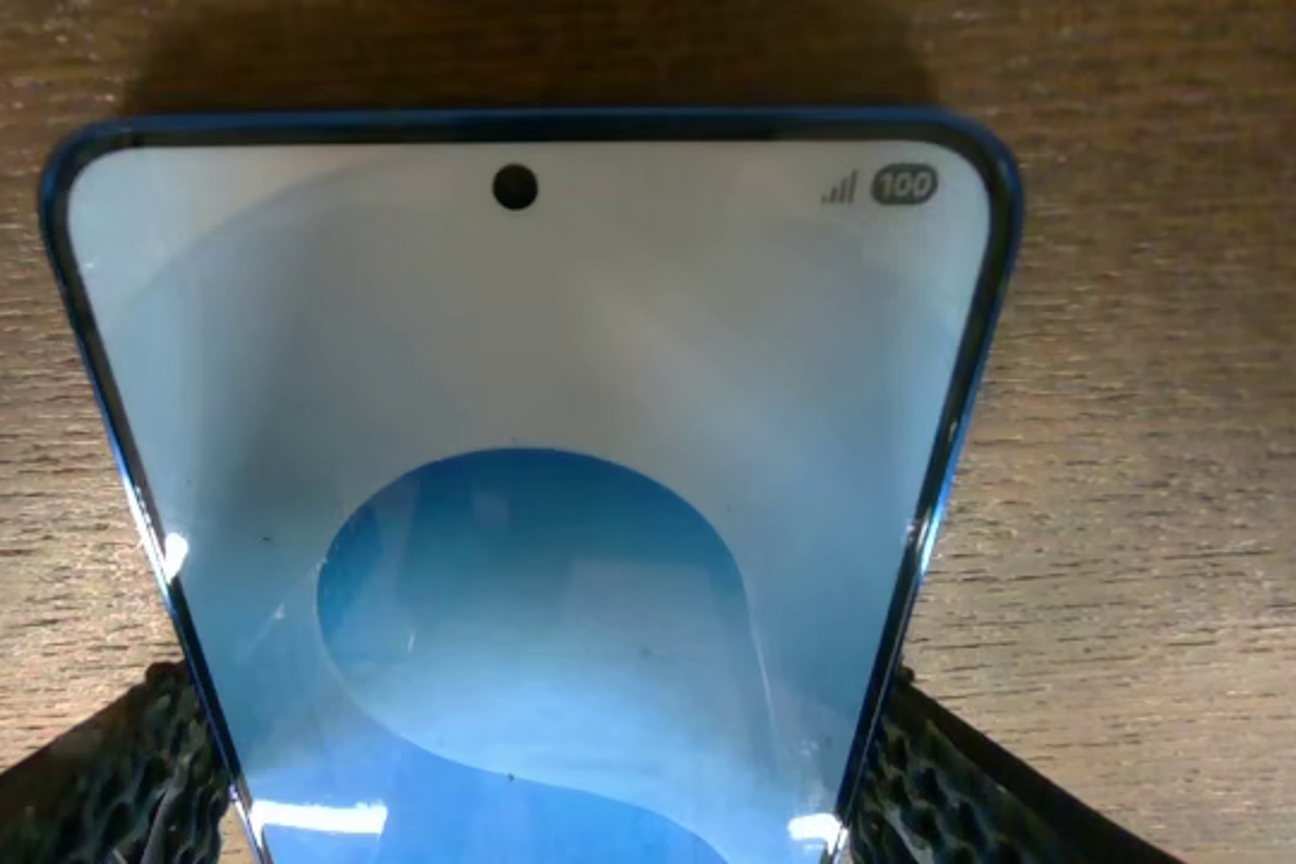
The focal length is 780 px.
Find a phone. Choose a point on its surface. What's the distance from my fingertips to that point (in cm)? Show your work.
Where the fingertips would meet: pixel (547, 709), depth ≈ 9.5 cm
Phone: pixel (536, 361), depth ≈ 6.3 cm
Forward = object depth − fingertip depth = 6.3 − 9.5 = -3.2 cm
Right of the fingertips ≈ -0.1 cm
Down from the fingertips ≈ -4.0 cm
Total distance = √(forward² + right² + down²) = √((-3.2)² + (-0.1)² + (-4.0)²) = 5.1 cm
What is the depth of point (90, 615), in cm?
9.2
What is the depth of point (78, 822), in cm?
6.4
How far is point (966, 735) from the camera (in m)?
0.075
